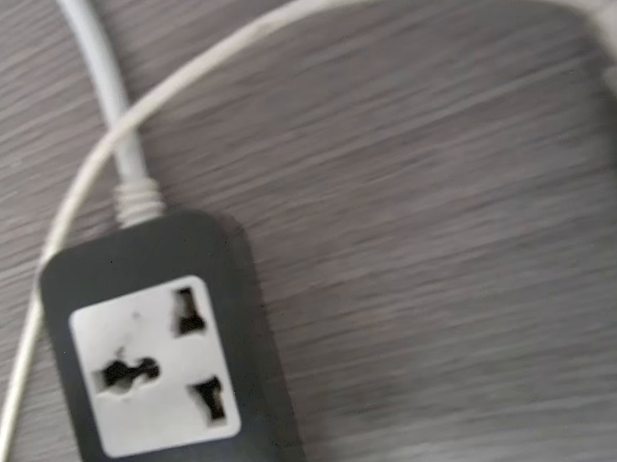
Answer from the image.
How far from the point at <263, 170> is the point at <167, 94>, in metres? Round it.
~0.03 m
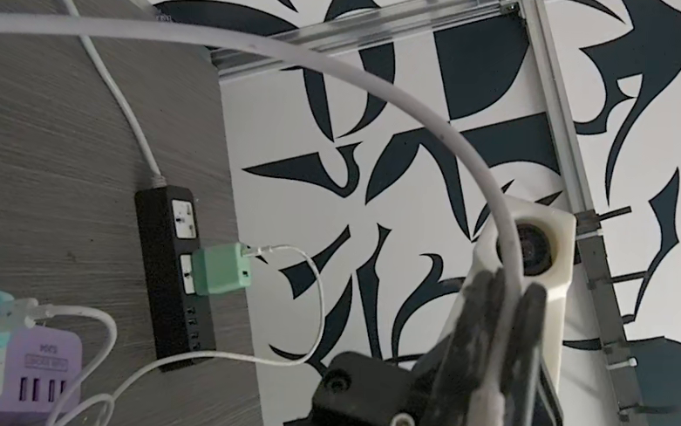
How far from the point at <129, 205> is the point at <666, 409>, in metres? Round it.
~0.65 m
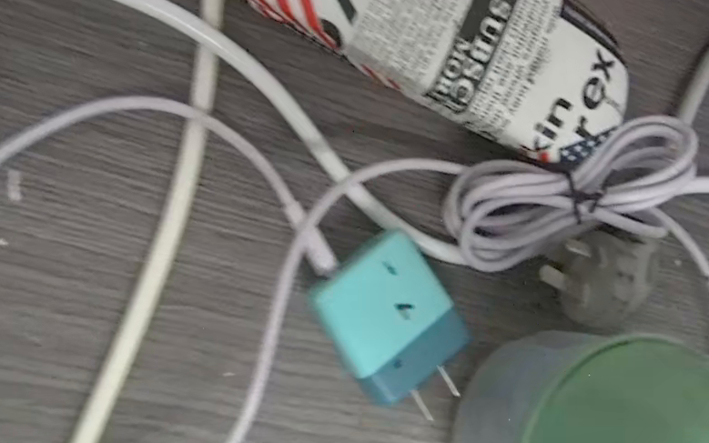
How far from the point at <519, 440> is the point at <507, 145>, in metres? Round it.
~0.10 m
